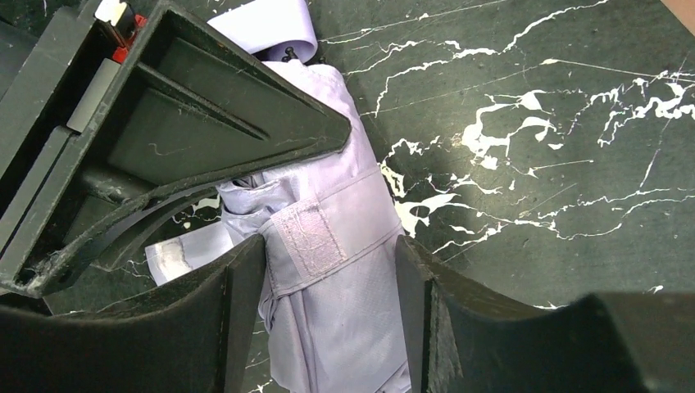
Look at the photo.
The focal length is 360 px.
The remaining forward travel before the fingers are even with the fabric at pixel <315, 204> is 10 mm.
The off-center distance of the fabric at pixel <315, 204> from the gripper centerline is 6 mm to the left.
